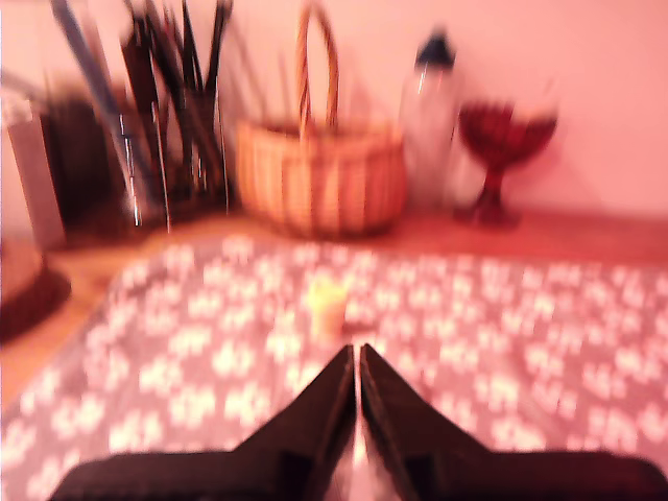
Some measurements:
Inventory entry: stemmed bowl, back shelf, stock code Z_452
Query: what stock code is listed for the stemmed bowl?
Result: The stock code listed is Z_452.
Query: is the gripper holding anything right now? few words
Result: nothing, jaws are empty
Query: What's the z-distance of the paw-print cloth at pixel (522, 343) from the camera (cm)? Digits only.
Result: 40.8
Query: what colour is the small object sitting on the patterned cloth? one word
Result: yellow
Query: How much distance separates the camera from the wicker basket at pixel (319, 176) (cm)? Digits only.
Result: 53.2
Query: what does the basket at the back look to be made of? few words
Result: woven wicker
